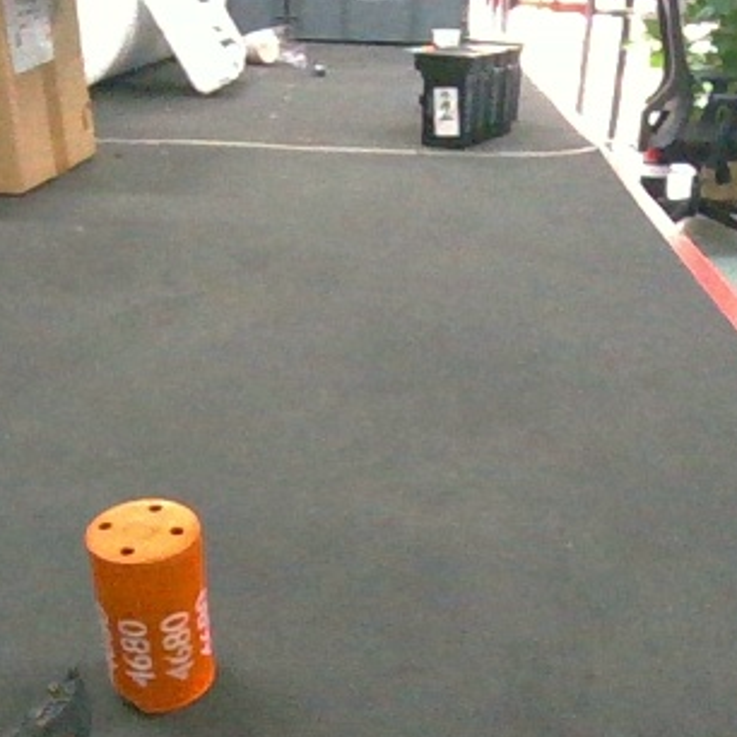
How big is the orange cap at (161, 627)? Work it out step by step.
Physical size ≈ 9.1 cm
Edges: (136, 499), (178, 709)
Size in pixels = sqrt((178 - 136)^2 + (709 - 499)^2) = 214 px
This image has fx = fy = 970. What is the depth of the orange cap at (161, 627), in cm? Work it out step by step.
Distance = focal length * physical size / size in pixels = 970 * 9.1 / 214 = 41.2 cm
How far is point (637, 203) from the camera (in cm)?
122.0
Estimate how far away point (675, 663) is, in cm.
44.8
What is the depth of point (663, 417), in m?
0.688
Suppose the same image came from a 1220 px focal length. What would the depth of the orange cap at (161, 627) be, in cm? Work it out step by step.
Distance = focal length * physical size / size in pixels = 1220 * 9.1 / 214 = 51.9 cm
